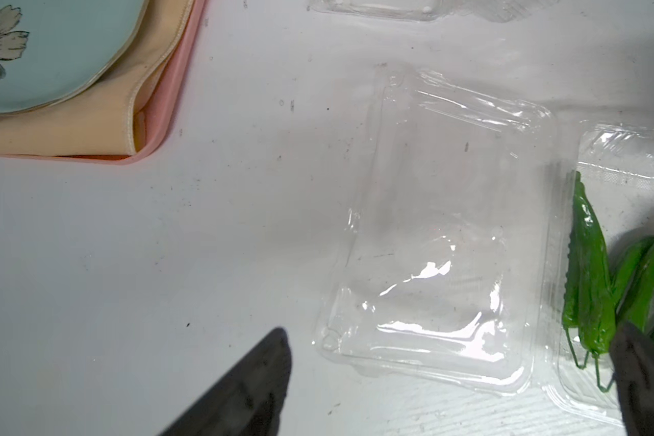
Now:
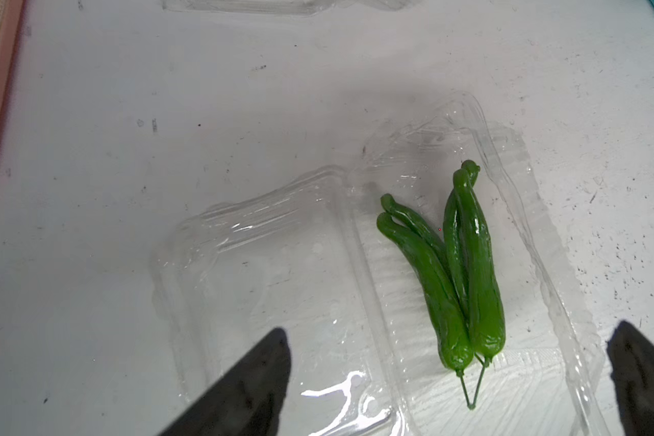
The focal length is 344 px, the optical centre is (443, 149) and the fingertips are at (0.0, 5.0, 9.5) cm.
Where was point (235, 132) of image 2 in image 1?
[356, 117]
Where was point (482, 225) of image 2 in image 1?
[594, 224]
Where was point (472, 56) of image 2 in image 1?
[574, 68]
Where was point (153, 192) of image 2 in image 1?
[286, 161]
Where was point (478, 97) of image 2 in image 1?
[577, 107]
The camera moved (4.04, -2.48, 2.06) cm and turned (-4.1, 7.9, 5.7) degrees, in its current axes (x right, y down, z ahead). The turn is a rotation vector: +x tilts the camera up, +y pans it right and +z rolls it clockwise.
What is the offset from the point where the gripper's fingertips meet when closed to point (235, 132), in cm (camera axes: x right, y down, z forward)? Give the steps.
Match in image 1: (356, 117)
Lens distortion: small
With the camera's turn undone = (356, 117) rotated by (4.1, -7.9, -5.7) degrees = (298, 102)
Shift in x = 298 - 235 = 63 px
Pixels from centre = 298 - 443 = -145 px
Depth = (focal length * move right - pixels from centre * move ahead) / shift = (344 * 4.04 - (-145) * 2.06) / 63 = (1389.76 - (-298.7)) / 63 = 1688.46 / 63 = 26.8 cm
Right of the camera = (x - centre x) * depth / focal length = (235 - 443) * 26.8 / 344 = -16.2 cm
Down from the camera = (y - centre y) * depth / focal length = (132 - 149) * 26.8 / 344 = -1.3 cm
Offset = (right, down, depth) - fingertips = (-16.2, -1.3, 26.8) - (0.0, 5.0, 9.5) = (-16.2, -6.3, 17.3) cm
Between the fingers? no
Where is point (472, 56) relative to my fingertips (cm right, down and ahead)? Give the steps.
Match in image 1: (574, 68)
Lens distortion: small
With the camera's turn undone = (574, 68) rotated by (4.1, -7.9, -5.7) degrees = (515, 35)
Shift in x = 515 - 472 = 43 px
Pixels from centre = 515 - 443 = 72 px
Depth = (focal length * move right - pixels from centre * move ahead) / shift = (344 * 4.04 - 72 * 2.06) / 43 = (1389.76 - 148.32) / 43 = 1241.44 / 43 = 28.9 cm
Right of the camera ~ 2.4 cm
Down from the camera ~ -7.3 cm
Offset = (right, down, depth) - fingertips = (2.4, -7.3, 28.9) - (0.0, 5.0, 9.5) = (2.4, -12.3, 19.4) cm
Between the fingers? no
